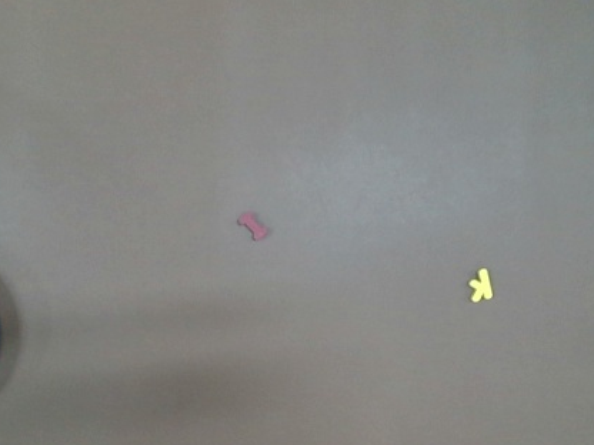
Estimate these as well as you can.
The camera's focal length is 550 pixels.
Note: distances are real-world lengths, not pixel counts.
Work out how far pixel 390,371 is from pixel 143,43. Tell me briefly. The distance separating pixel 390,371 and pixel 143,43 is roughly 17.6 in.
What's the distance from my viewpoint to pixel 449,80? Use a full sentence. From where the picture was taken, pixel 449,80 is about 23.9 in away.
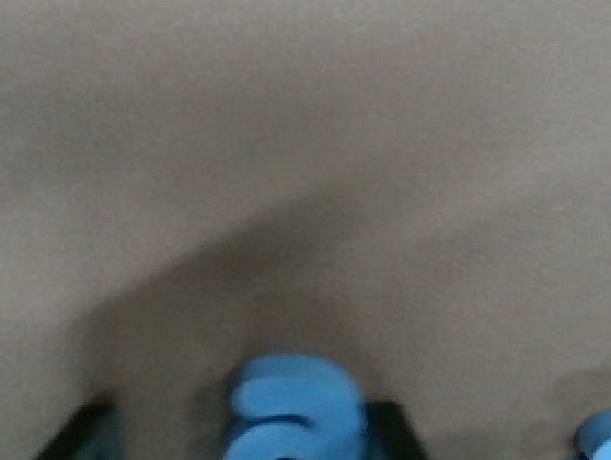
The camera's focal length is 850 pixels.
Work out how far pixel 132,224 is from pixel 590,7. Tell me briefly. The distance separating pixel 132,224 and pixel 590,7 is roughly 3.3 in.
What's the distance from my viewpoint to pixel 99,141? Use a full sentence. From where the picture was taken, pixel 99,141 is about 5.5 in away.
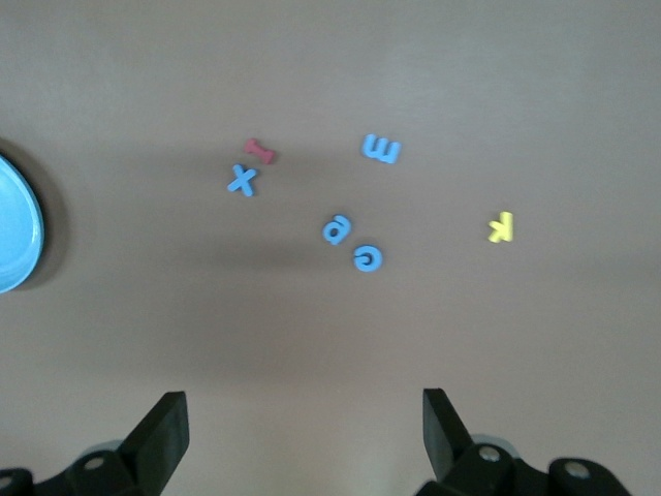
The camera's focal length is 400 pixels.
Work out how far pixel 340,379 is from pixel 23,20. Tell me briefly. The distance separating pixel 340,379 and pixel 23,20 is roughly 22.4 in.
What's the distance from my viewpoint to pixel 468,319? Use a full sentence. From where the picture was taken, pixel 468,319 is about 20.0 in away.
